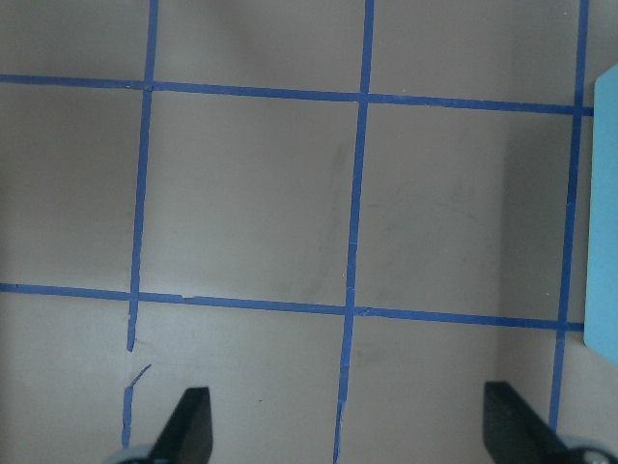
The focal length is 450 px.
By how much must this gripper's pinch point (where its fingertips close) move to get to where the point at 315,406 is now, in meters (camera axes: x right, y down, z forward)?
(-0.010, 0.143, 0.351)

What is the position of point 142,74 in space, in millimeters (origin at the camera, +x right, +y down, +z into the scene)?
(-195, -175, 505)

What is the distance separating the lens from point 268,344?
51.0cm

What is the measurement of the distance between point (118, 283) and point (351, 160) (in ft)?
0.991

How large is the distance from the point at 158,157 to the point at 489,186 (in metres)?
0.374

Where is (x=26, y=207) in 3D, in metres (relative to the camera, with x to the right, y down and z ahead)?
(-0.332, -0.025, 0.512)

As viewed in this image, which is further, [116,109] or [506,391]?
[116,109]

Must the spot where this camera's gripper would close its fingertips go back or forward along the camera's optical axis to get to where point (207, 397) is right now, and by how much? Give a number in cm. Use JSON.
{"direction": "back", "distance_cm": 1.8}

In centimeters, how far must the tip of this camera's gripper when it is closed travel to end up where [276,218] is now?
35.8

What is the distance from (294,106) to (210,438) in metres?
0.412

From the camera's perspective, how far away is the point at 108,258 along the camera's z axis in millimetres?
512

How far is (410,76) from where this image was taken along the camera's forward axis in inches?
19.61

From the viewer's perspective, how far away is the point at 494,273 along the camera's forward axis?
19.75 inches

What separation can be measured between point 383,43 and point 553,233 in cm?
28.4

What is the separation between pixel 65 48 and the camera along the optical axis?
50.7cm

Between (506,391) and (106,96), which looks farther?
(106,96)

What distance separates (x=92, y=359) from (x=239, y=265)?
0.204 metres

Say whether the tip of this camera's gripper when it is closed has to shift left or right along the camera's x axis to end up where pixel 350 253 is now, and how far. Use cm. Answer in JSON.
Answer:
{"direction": "right", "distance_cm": 2.9}

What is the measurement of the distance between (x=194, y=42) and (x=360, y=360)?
0.406 meters

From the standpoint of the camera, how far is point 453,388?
0.507m

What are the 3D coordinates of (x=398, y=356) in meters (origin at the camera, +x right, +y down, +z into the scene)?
(0.095, 0.145, 0.507)

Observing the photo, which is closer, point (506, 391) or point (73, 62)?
point (506, 391)

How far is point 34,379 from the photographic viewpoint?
518 mm

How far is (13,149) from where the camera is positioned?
511 mm

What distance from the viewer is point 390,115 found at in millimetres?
500
